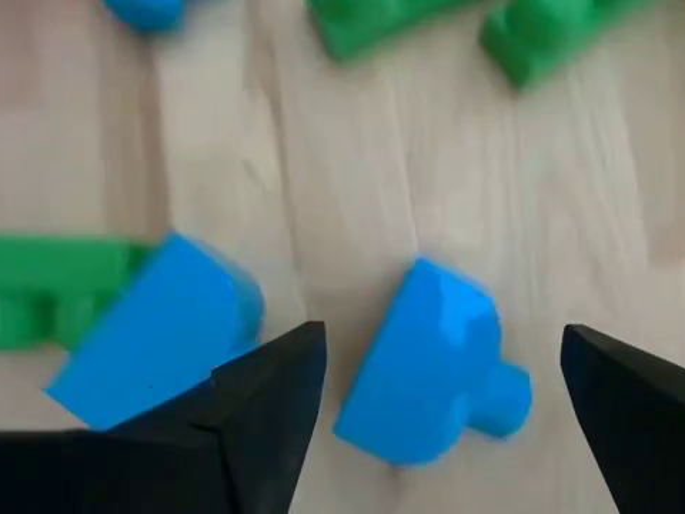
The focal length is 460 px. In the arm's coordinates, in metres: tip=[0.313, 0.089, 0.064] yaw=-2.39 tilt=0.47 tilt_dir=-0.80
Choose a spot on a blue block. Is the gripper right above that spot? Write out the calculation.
Blue block: pixel (437, 386)
Going straight down, the gripper lands at: (441, 329)
Gap right in the picture ~ -0.002 m
Gap up in the picture ~ -0.018 m
Picture right, in the arm's axes = (cos(yaw), sin(yaw)) = (cos(-2.39), sin(-2.39)) = (-0.731, -0.683)
Picture up, in the arm's axes = (-sin(yaw), cos(yaw)) = (0.683, -0.731)
Move = gap right * picture right + gap up * picture up = -0.002 * (-0.731, -0.683) + (-0.018) * (0.683, -0.731) = (-0.011, 0.015) m
New position = tip + move = (0.313, 0.089) + (-0.011, 0.015) = (0.302, 0.104) m
Length of the move = sqrt((-0.011)**2 + 0.015**2) = 0.019 m
Lined up (within 0.02 m)? 0.019 < 0.02, so yes
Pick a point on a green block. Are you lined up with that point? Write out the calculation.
Green block: pixel (34, 284)
Going straight down, the gripper lands at: (441, 329)
Gap right in the picture ~ -0.131 m
Gap up in the picture ~ 0.014 m
Picture right, in the arm's axes = (cos(yaw), sin(yaw)) = (cos(-2.39), sin(-2.39)) = (-0.731, -0.683)
Picture up, in the arm's axes = (-sin(yaw), cos(yaw)) = (0.683, -0.731)
Move = gap right * picture right + gap up * picture up = -0.131 * (-0.731, -0.683) + 0.014 * (0.683, -0.731) = (0.105, 0.079) m
New position = tip + move = (0.313, 0.089) + (0.105, 0.079) = (0.418, 0.168) m
Length of the move = sqrt(0.105**2 + 0.079**2) = 0.131 m
Lined up (within 0.02 m)? 0.131 >= 0.02, so no
